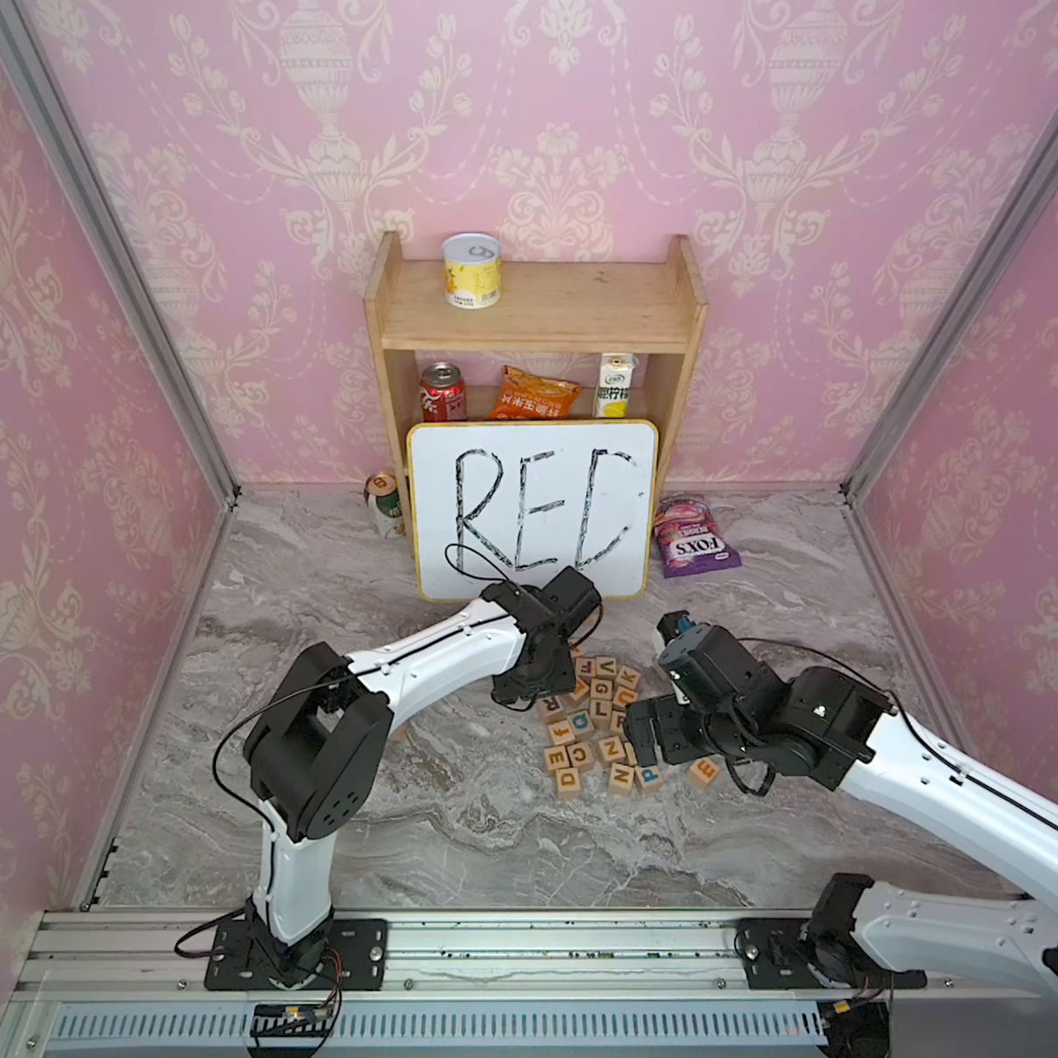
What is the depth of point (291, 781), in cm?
49.6
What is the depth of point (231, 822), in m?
0.855
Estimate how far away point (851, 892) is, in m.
0.661
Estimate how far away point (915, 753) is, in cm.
47.4
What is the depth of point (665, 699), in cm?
66.6
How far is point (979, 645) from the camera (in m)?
0.952
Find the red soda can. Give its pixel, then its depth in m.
(442, 385), 0.908 m
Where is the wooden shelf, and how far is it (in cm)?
(657, 310), 84.2 cm
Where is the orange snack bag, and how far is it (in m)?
(520, 395), 0.995 m
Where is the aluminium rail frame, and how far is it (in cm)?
(547, 986), 74.4 cm
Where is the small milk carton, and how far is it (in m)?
(616, 372), 0.896 m
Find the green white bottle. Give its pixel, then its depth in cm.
(383, 493), 107.3 cm
